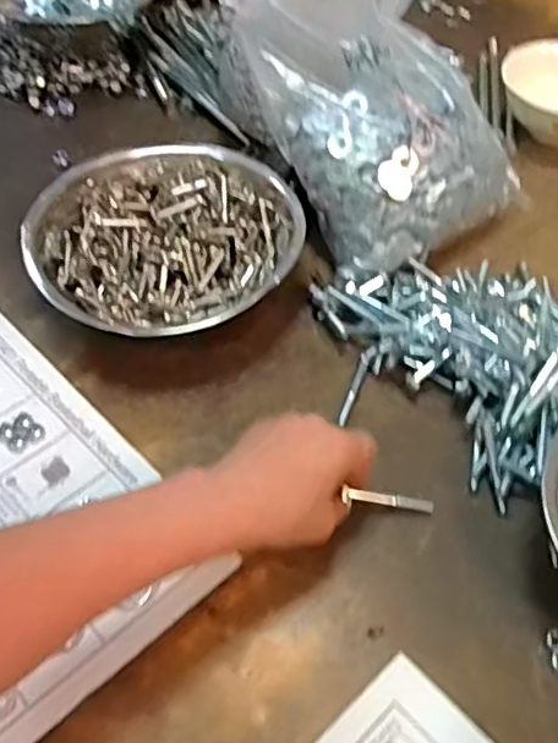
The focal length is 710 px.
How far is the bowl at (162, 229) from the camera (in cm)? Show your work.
Opposite edges: (19, 241), (306, 241)
True size: about 24.0 cm
Size in pixels = 306 - 19 = 287 px
Depth = focal length * true size / size in pixels = 710 * 24.0 / 287 = 59.4 cm
